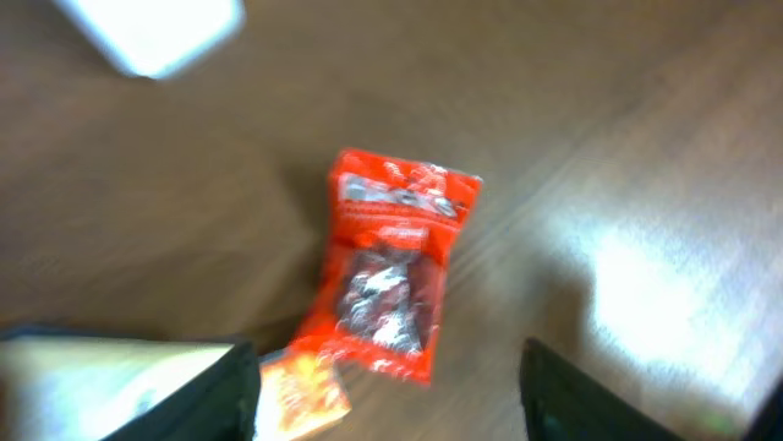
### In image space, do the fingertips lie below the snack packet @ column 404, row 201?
yes

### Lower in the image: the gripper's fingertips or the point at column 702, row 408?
the point at column 702, row 408

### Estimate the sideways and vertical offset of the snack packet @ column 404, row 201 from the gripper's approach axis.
0.9 cm to the right; 4.3 cm down

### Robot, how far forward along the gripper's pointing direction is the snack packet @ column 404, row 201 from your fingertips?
19.8 cm

